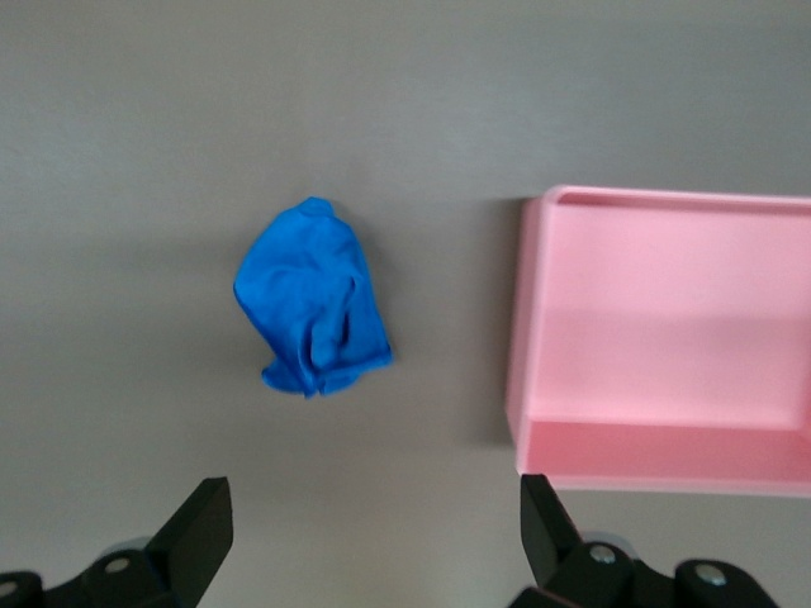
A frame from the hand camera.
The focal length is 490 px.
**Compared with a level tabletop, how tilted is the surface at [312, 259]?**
20°

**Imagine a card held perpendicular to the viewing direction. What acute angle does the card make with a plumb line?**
77°

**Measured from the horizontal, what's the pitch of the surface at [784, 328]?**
1°

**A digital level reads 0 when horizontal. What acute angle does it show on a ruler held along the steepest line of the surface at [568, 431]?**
86°

